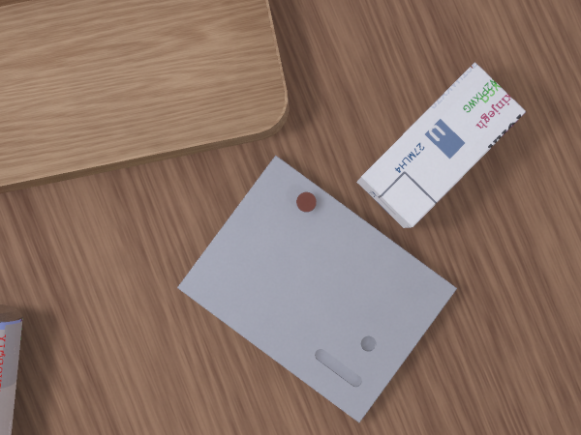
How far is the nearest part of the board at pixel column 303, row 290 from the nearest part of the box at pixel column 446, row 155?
approx. 0.012 m
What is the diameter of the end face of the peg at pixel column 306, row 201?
approx. 0.013 m
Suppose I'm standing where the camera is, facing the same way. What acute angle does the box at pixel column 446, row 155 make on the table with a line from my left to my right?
approx. 45 deg
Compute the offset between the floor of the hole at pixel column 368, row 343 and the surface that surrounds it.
approx. 0.005 m
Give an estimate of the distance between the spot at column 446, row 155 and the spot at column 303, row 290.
approx. 0.127 m
